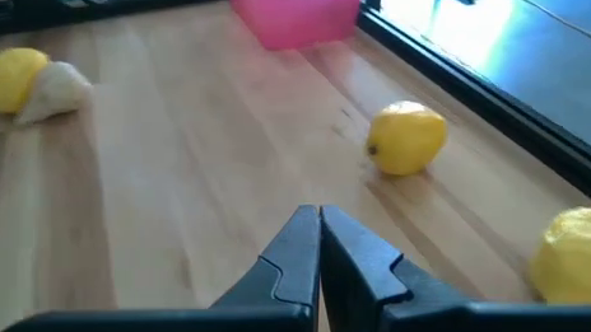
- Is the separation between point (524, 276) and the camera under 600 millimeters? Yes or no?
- yes
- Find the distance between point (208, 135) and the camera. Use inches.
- 13.7 inches
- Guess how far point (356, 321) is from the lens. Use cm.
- 7.2 centimeters
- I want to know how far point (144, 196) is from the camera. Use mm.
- 294 millimeters
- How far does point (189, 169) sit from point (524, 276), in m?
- 0.235 meters
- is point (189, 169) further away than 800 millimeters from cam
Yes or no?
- no
